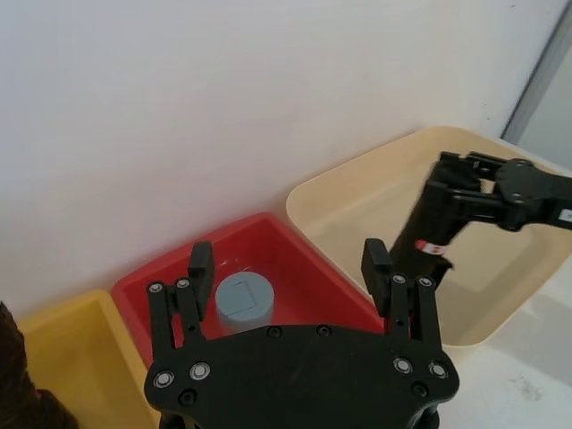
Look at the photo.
The z-distance from the camera to the surface at 395,121 is 536 millimeters.
Along the camera's viewing axis, the surface at 230,229 is 396 millimeters out.
From the camera's viewpoint, the closer of the surface at 414,150 and the surface at 196,144 is the surface at 196,144.
Straight-line distance, the surface at 418,72 to the surface at 342,97: 152 millimeters.
In this image, the depth of the surface at 418,72 is roughly 504 millimeters.
The estimated depth of the surface at 342,97 from the camera is 433 millimeters.
The z-distance from the camera to the surface at 129,31 is 249 millimeters.
